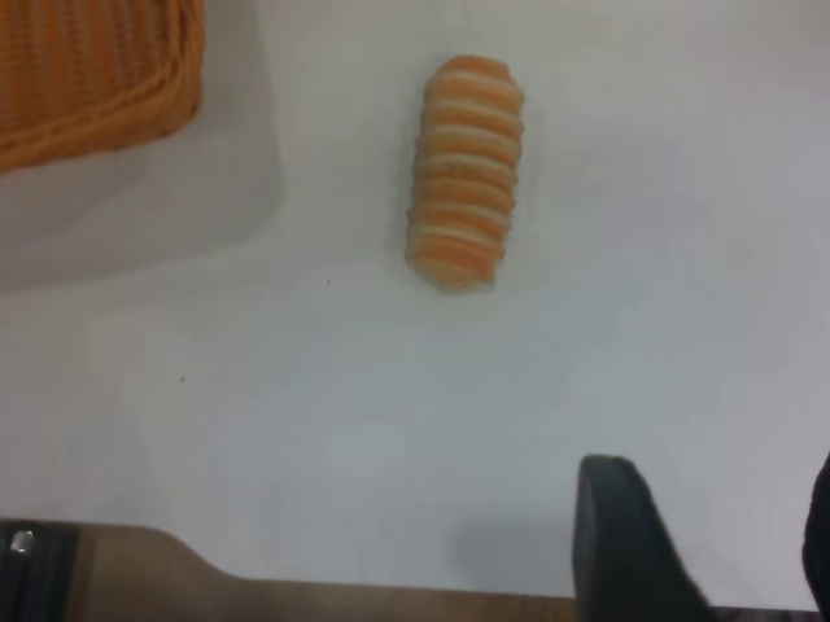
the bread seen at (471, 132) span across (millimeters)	60
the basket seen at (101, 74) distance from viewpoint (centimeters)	47
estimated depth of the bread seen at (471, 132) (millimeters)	462
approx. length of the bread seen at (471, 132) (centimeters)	14
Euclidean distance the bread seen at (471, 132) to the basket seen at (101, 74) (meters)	0.22
